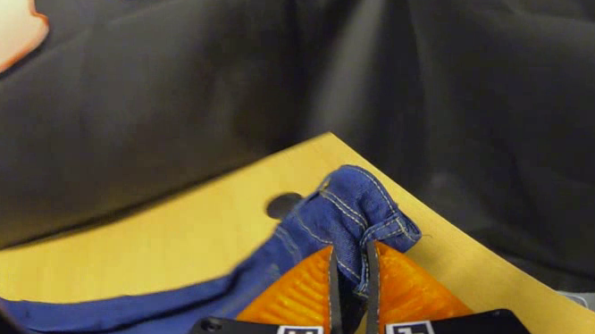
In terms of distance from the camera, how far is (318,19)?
1.490 ft

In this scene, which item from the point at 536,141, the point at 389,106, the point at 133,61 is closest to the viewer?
the point at 133,61

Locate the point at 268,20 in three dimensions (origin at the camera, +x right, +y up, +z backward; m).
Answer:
(-0.058, 0.265, -0.408)

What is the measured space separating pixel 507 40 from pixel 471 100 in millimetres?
189

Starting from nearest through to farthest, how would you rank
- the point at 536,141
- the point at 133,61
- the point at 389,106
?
the point at 133,61 < the point at 536,141 < the point at 389,106

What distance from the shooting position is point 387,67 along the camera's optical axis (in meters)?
0.587

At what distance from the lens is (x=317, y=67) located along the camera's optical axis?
51.6cm

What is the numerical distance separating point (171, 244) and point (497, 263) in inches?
17.92

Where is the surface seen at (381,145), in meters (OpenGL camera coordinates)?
(0.213, 0.061, -0.698)

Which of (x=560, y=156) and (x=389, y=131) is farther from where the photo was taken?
(x=389, y=131)

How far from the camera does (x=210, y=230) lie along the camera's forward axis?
0.436 metres

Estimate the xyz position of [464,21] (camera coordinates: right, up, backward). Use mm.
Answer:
(326, 324, -426)

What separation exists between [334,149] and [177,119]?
30.4cm

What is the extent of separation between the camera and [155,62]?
359 mm

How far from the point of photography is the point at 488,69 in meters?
0.459

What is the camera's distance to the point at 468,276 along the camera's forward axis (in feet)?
0.800

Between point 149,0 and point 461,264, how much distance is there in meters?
0.551

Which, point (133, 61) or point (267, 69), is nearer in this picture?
point (133, 61)

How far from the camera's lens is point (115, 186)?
427 mm

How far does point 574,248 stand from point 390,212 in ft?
2.510

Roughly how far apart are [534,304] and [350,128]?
0.535 m

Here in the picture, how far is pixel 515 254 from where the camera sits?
63.7 cm

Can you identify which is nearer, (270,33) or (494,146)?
(270,33)
